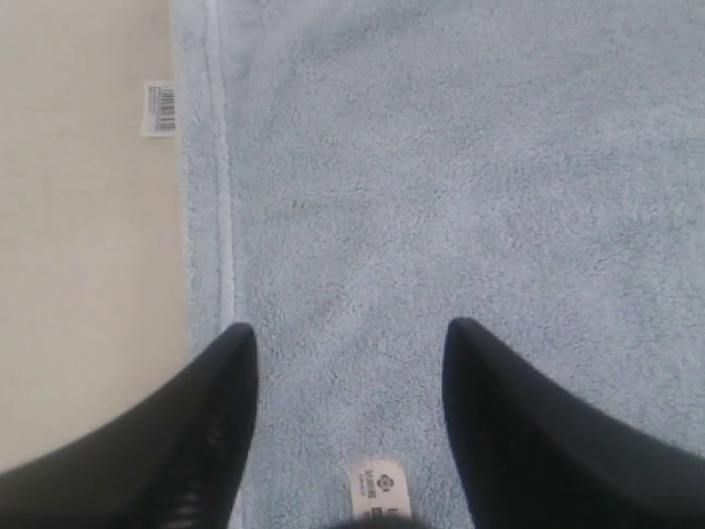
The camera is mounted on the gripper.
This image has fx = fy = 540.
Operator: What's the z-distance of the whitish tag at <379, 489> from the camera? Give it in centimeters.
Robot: 20.3 cm, roughly.
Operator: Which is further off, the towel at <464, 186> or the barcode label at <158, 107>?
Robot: The barcode label is the more distant one.
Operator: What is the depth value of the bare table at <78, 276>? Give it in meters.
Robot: Estimated at 0.257 m.
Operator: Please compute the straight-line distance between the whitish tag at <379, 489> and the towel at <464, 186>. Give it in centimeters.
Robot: 12.3 cm or so.
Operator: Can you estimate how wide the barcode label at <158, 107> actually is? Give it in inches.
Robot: I'd estimate 0.6 in.
